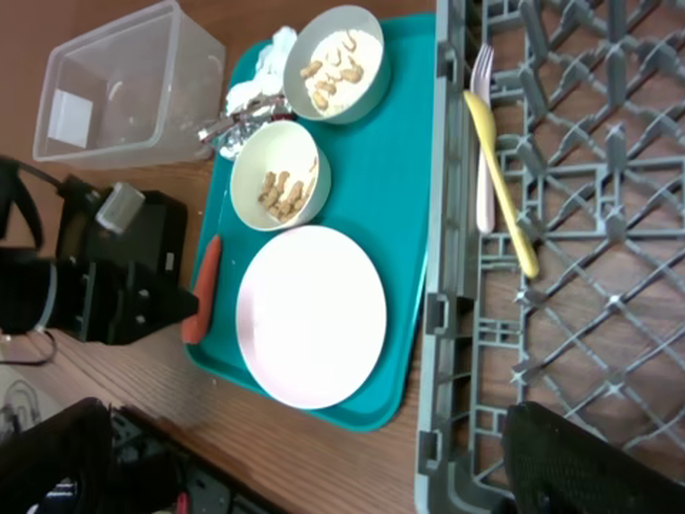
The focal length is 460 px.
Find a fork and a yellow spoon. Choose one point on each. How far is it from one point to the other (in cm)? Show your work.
Fork: at (480, 79), depth ≈ 39.0 cm
Yellow spoon: at (484, 120), depth ≈ 36.2 cm
Difference across the image ≈ 4.4 cm
Depth difference = 39.0 − 36.2 = 2.8 cm
Distance = √(difference across the image² + depth difference²) = √(4.4² + 2.8²) = 5.2 cm
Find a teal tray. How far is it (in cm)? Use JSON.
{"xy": [376, 149], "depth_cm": 48.2}
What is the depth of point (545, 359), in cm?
35.7
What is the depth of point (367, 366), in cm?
44.2
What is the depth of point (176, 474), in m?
0.55
